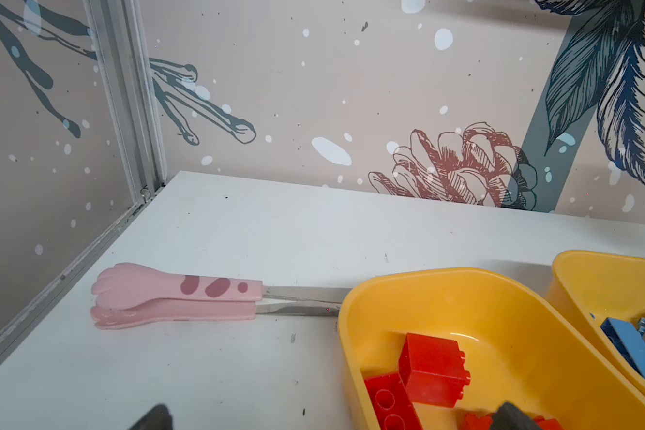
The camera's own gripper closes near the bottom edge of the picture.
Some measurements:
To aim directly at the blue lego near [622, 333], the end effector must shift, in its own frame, down.
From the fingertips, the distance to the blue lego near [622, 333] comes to 11.8 in.
